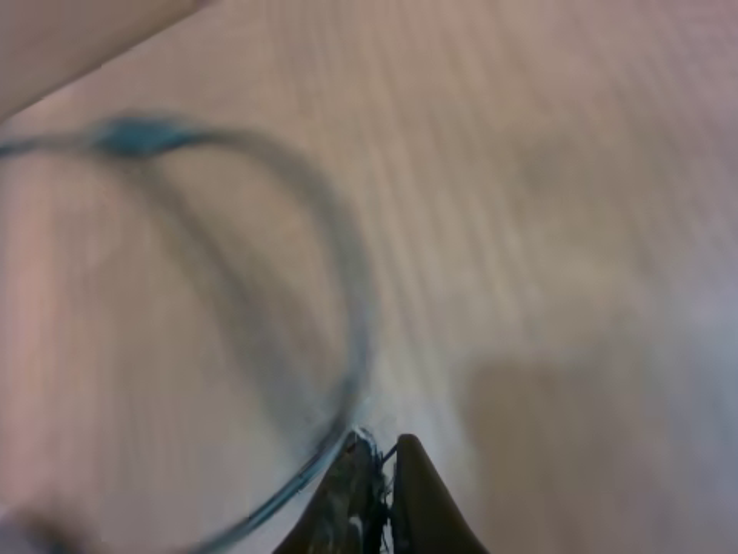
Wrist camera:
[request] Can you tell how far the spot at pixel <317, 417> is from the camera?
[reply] Its depth is about 15.5 cm.
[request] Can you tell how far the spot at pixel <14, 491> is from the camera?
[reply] Its depth is about 19.2 cm.
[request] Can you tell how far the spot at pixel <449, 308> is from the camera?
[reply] Its depth is about 14.5 cm.
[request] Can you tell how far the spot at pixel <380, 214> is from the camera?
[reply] Its depth is about 15.8 cm.
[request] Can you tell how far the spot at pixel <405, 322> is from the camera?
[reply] Its depth is about 15.0 cm.
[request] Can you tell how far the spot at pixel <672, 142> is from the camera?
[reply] Its depth is about 13.1 cm.
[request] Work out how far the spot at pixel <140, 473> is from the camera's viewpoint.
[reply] The depth is 17.4 cm.
